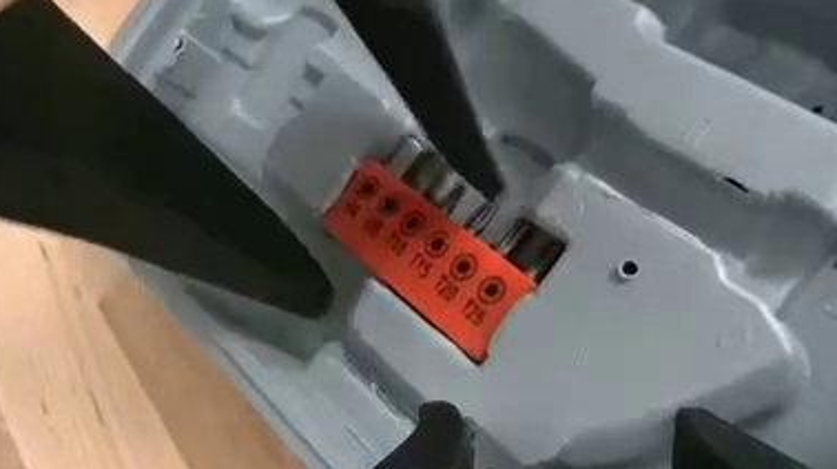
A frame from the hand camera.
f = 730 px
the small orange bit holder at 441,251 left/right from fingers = left: 2.5 centimetres
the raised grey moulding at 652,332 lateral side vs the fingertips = right
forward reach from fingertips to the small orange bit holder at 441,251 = 3.7 centimetres
